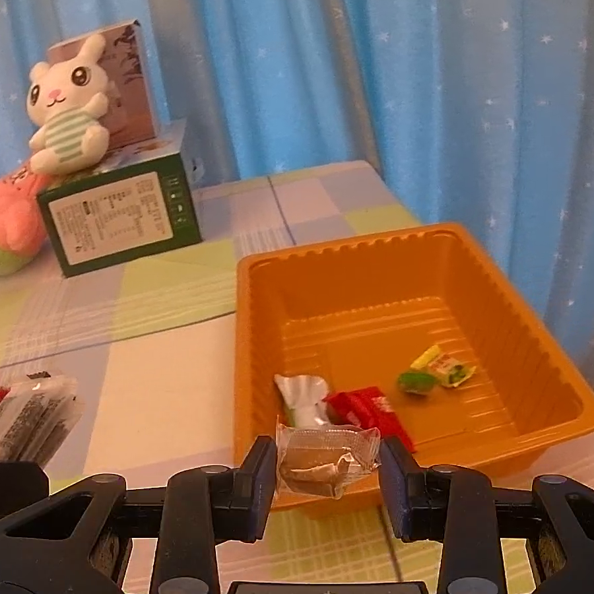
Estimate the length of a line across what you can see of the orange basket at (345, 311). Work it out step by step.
Actual size ≈ 23.2 cm
Opposite edges: (236, 340), (563, 352)
Size in the image = √((563 - 236)² + (352 - 340)²) = 327 px
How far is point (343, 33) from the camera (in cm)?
69.7
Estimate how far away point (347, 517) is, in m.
0.305
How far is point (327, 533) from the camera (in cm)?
29.8
